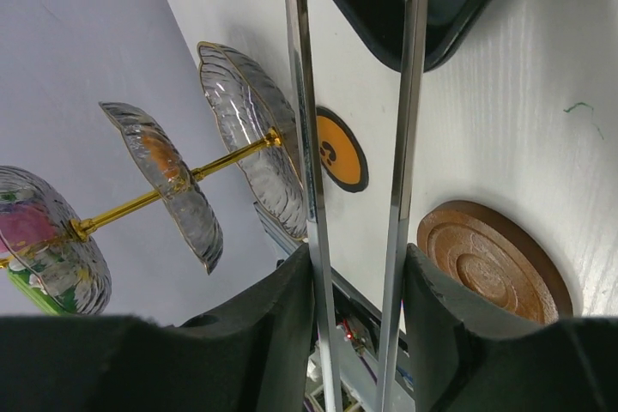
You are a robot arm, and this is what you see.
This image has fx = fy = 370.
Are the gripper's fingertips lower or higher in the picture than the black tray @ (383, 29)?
Lower.

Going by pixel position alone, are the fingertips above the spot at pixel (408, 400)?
Yes.

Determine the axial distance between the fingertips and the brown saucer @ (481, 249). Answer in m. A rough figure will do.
0.04 meters.

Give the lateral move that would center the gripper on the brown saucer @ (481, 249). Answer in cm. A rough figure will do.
Right: 7 centimeters.

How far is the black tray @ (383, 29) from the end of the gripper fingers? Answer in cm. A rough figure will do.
11 centimeters.

